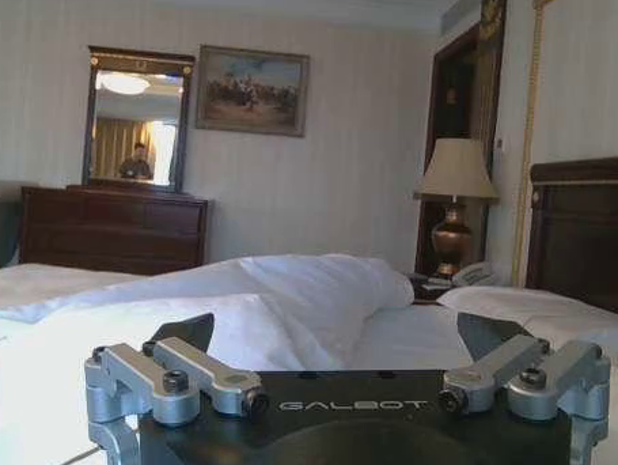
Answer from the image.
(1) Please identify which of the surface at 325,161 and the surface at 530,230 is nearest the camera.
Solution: the surface at 530,230
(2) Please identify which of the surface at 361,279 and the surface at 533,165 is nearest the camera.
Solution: the surface at 361,279
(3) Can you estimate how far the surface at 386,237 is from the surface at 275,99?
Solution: 1.27 m
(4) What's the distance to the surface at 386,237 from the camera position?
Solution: 3.92 m
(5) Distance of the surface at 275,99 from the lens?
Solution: 3.75 m
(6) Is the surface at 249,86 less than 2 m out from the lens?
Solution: no
